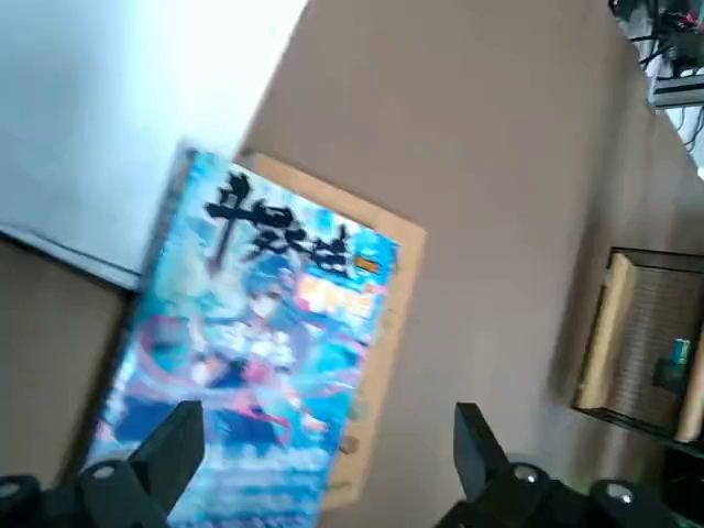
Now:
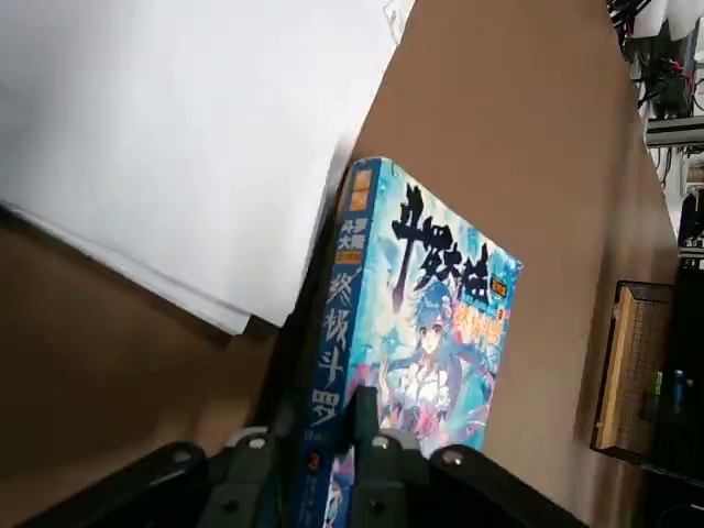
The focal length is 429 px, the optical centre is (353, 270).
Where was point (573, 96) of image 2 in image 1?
[533, 65]
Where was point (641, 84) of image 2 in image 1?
[644, 42]
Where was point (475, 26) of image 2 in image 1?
[388, 16]
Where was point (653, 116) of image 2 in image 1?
[668, 73]
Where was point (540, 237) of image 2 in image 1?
[488, 205]
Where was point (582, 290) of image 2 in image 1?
[554, 256]
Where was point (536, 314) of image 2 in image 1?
[484, 277]
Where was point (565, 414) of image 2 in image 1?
[533, 372]
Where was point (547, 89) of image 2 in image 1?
[492, 63]
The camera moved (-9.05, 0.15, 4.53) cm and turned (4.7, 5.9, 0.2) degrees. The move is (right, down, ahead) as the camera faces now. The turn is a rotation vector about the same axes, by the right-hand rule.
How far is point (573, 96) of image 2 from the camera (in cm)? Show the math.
In image 1: (533, 65)
Lens distortion: small
With the camera's turn undone = (533, 65) rotated by (-4.7, -5.9, -0.2) degrees = (477, 113)
Disparity in x = 477 - 573 = -96 px
Pixels from centre = 477 - 353 = 124 px
Depth = (focal length * move right - pixels from centre * move ahead) / disparity = (429 * (-9.05) - 124 * 4.53) / (-96) = (-3882.45 - 561.72) / (-96) = -4444.17 / (-96) = 46.3 cm
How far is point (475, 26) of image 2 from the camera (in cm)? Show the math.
In image 1: (388, 16)
Lens distortion: small
With the camera's turn undone = (388, 16) rotated by (-4.7, -5.9, -0.2) degrees = (342, 62)
Disparity in x = 342 - 475 = -133 px
Pixels from centre = 342 - 353 = -11 px
Depth = (focal length * move right - pixels from centre * move ahead) / disparity = (429 * (-9.05) - (-11) * 4.53) / (-133) = (-3882.45 - (-49.83)) / (-133) = -3832.62 / (-133) = 28.8 cm
